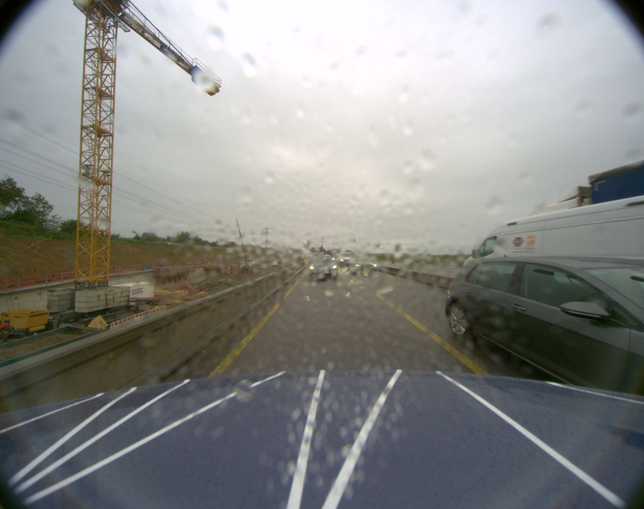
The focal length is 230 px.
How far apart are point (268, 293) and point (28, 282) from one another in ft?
117

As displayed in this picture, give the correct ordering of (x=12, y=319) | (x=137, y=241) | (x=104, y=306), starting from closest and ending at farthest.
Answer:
(x=12, y=319)
(x=104, y=306)
(x=137, y=241)

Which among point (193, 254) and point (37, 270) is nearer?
point (37, 270)

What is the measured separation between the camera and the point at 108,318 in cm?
2239

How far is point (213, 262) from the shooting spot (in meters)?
74.1

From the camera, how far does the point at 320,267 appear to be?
43.8 feet

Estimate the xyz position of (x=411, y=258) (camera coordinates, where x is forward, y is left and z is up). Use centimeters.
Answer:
(5156, -2012, -33)

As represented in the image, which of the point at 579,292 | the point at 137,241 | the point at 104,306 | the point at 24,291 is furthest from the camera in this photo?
the point at 137,241

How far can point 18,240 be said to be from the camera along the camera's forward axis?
3297 cm

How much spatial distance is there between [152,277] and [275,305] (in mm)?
48433

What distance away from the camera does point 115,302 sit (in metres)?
23.0

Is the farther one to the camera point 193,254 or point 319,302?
point 193,254

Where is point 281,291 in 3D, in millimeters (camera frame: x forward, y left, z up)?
(10428, 1945, -1580)

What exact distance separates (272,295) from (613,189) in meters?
12.1

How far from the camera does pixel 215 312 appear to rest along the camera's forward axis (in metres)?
4.35

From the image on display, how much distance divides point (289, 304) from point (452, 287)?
514 cm

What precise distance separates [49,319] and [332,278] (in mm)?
23648

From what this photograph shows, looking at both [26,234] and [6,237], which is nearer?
[6,237]

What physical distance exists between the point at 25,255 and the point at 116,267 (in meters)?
9.74

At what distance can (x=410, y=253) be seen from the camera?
59.6m

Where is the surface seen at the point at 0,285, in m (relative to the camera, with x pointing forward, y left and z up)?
(23.30, 33.30, -2.95)

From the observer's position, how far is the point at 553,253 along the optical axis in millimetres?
5818

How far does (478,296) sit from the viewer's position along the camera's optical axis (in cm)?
411
